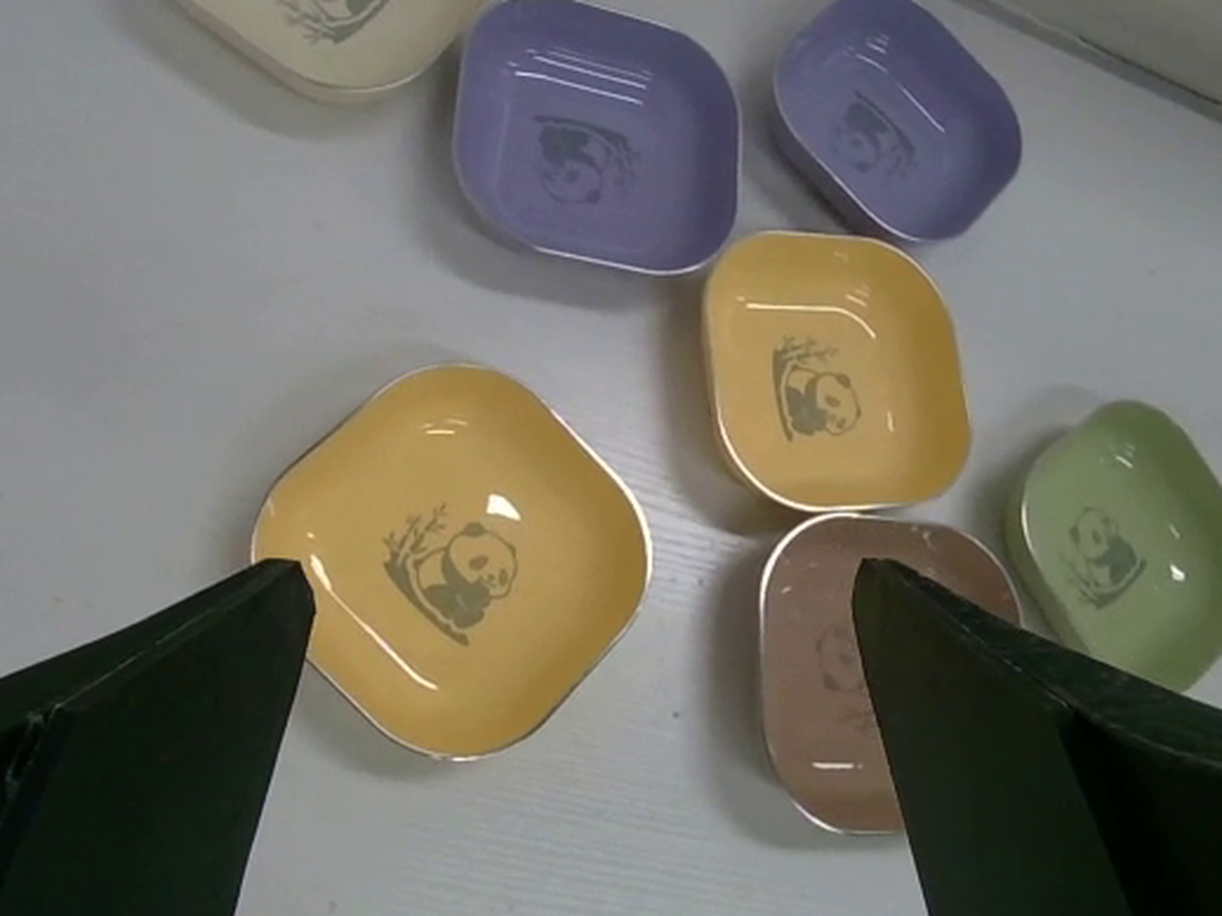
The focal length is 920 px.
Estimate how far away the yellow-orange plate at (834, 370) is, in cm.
50.1
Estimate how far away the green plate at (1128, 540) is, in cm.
49.1
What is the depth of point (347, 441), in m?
0.380
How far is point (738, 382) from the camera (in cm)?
46.8
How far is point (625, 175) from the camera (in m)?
0.478
